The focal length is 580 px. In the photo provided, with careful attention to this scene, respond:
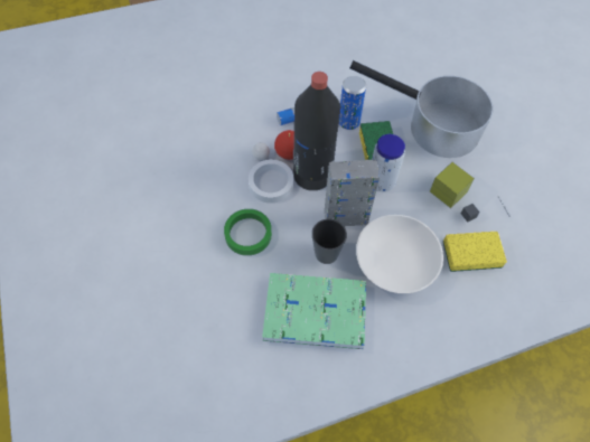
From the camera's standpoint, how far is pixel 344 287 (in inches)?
44.46

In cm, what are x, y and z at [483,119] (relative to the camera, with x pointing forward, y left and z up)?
(131.9, -43.8, 23.7)

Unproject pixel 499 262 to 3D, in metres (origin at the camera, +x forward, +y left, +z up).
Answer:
(1.152, -0.412, -0.083)

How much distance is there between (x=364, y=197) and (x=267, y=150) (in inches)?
10.78

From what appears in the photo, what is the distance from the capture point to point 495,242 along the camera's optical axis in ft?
3.849

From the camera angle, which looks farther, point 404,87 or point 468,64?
point 468,64

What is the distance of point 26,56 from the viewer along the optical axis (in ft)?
4.746

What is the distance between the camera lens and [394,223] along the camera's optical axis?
120.0cm

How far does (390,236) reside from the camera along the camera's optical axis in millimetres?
1202

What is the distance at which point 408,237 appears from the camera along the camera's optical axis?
1.200 metres

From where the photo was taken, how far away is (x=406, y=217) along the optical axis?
3.907ft

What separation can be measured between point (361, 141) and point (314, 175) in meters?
0.185

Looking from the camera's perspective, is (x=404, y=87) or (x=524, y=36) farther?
(x=524, y=36)

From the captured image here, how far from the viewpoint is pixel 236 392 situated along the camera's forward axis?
105.3cm

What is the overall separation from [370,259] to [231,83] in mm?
572

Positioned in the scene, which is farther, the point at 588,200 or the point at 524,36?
the point at 524,36

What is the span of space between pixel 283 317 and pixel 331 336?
0.097m
